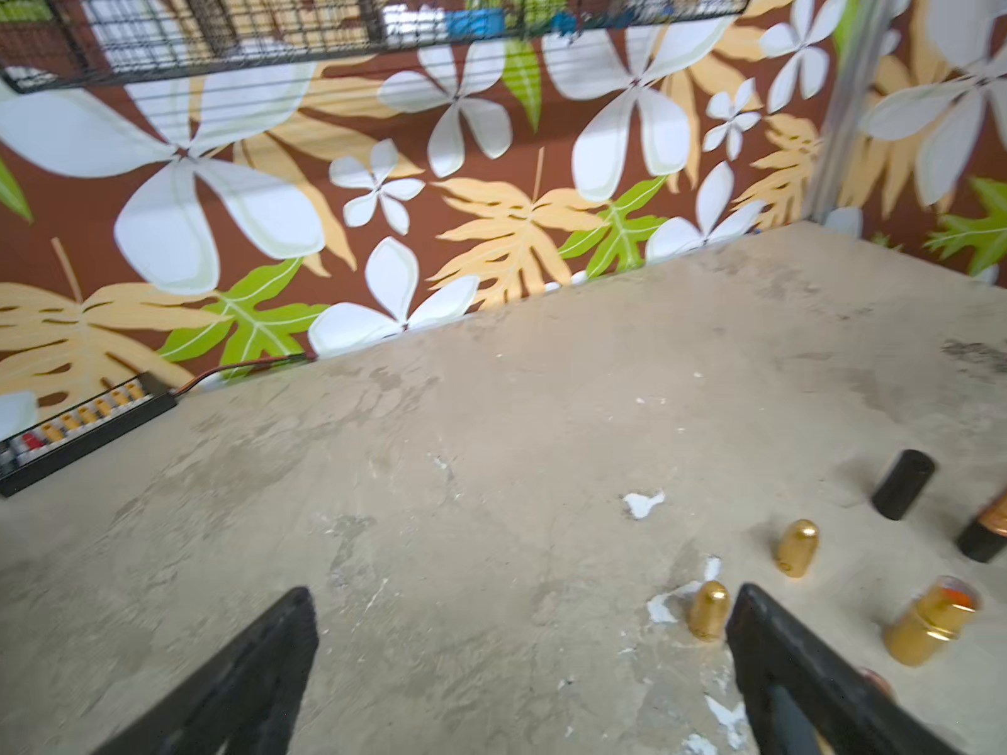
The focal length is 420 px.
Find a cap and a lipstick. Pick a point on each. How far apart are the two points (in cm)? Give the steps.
Cap: at (902, 486), depth ~ 28.3 cm
Lipstick: at (1006, 517), depth ~ 25.3 cm
Offset in the image plane ~ 3.7 cm
Depth offset = 28.3 - 25.3 = 3.0 cm
Total distance = sqrt(offset in the image plane**2 + depth offset**2) = sqrt(3.7**2 + 3.0**2) = 4.8 cm
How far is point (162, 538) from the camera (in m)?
0.333
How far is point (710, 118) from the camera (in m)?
0.600
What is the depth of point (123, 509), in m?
0.358
